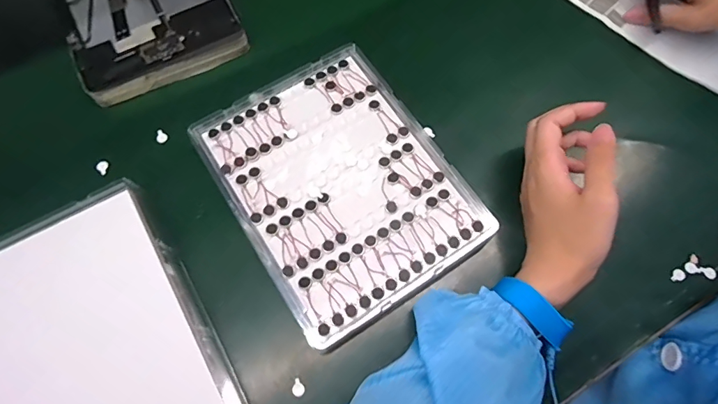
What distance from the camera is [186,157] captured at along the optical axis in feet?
1.293

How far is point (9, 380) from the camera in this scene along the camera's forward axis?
13.19 inches

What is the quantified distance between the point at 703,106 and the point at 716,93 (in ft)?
0.058

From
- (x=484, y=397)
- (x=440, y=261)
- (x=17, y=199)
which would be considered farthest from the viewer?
(x=17, y=199)

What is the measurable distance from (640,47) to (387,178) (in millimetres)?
298

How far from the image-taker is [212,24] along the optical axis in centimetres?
42.5

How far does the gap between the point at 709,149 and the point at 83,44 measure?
585mm

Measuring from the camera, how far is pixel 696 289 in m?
0.354

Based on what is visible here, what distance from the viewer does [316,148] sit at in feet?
1.210

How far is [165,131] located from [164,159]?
0.103 feet

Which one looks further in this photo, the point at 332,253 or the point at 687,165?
the point at 687,165

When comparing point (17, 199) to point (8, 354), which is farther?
point (17, 199)

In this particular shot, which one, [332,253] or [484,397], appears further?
[332,253]

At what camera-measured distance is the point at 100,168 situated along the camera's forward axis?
386 mm

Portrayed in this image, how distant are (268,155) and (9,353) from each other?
0.840 feet

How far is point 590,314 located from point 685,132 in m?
0.196

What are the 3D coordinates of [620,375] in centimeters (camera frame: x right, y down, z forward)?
(21.2, 14.0, 35.2)

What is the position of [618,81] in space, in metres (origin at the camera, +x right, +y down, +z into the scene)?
(0.248, -0.115, 0.416)

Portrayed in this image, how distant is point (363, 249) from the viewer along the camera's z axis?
33.9cm

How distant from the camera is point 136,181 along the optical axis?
0.368m

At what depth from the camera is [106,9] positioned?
429mm

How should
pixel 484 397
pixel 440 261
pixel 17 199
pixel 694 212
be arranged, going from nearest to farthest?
pixel 484 397
pixel 440 261
pixel 694 212
pixel 17 199

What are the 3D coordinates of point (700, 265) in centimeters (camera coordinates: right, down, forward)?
(27.9, 5.2, 35.6)
